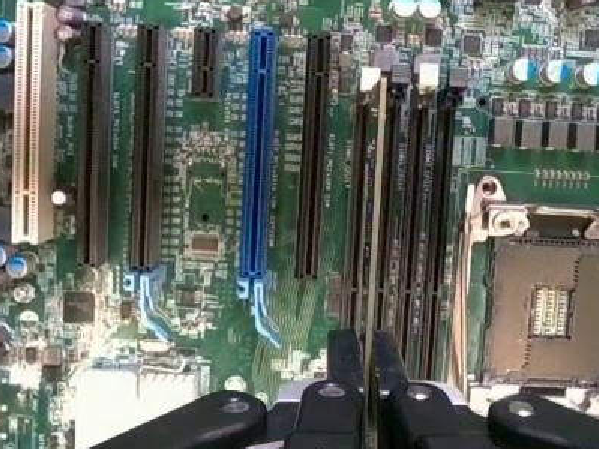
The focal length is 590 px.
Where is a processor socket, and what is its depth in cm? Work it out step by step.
Location: (553, 304)
Endpoints: (551, 388), (561, 205)
Size in pixels = √((561 - 551)² + (388 - 205)²) = 183 px
Real size ≈ 7.2 cm
Distance from the camera = focal length × real size / size in pixels = 590 × 7.2 / 183 = 23.2 cm
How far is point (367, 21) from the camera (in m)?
0.22
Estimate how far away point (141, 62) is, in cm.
20.8
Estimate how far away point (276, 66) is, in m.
0.22
